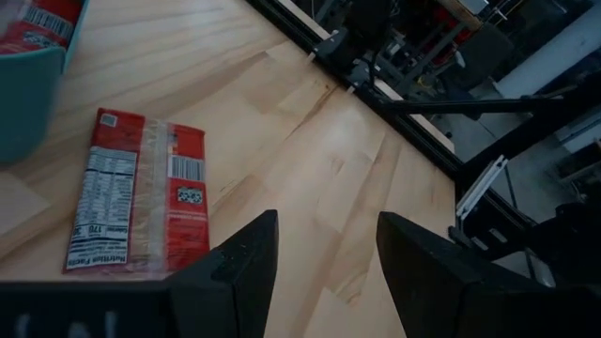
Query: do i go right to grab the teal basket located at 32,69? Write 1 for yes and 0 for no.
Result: 0
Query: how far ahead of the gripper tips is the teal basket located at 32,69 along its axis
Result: The teal basket located at 32,69: 8.5 cm.
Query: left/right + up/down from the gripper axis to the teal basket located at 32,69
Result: Move the gripper 16.5 cm to the left and 5.1 cm up.
